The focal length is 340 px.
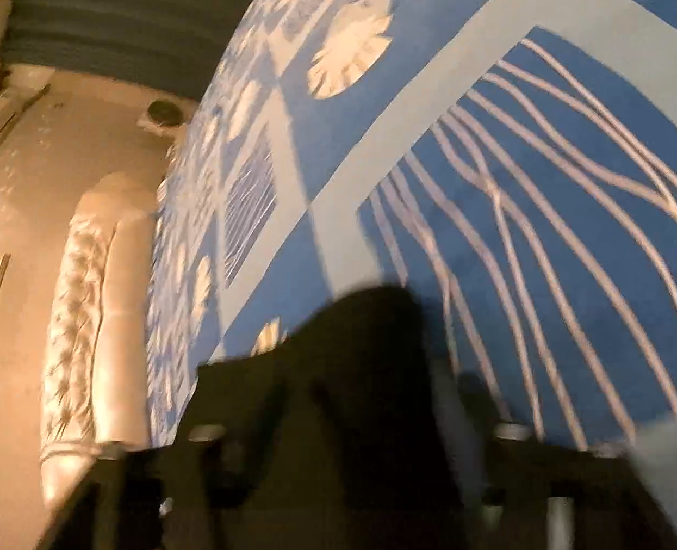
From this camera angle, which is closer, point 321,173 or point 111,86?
point 321,173

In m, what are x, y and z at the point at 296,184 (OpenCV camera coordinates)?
(-0.036, -0.076, 0.273)

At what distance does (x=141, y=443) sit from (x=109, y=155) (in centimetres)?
213.5

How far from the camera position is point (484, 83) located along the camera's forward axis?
12.8cm

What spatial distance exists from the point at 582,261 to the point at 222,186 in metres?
0.532

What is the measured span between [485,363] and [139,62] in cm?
331.1

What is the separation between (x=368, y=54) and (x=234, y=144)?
13.81 inches

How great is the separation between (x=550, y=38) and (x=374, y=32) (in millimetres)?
158

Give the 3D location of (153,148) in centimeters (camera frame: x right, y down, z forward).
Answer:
(-150.5, -102.2, 226.8)

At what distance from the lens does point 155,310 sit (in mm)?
1203

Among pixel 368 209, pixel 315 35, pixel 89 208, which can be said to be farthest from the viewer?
pixel 89 208

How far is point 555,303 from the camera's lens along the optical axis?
0.095 m

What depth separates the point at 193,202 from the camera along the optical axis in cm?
77.3

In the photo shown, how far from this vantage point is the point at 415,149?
161mm

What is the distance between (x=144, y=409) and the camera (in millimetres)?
1165

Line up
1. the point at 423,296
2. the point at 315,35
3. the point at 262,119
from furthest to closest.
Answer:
the point at 262,119, the point at 315,35, the point at 423,296

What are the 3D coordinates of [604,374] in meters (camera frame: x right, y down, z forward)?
(0.082, 0.030, 0.075)

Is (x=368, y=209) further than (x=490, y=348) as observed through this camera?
Yes

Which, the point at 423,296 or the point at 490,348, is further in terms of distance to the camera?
the point at 423,296

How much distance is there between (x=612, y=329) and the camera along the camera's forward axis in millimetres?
76

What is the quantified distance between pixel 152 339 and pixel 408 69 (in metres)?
1.406

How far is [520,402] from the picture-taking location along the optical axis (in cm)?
9.8

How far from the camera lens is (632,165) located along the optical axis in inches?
2.89
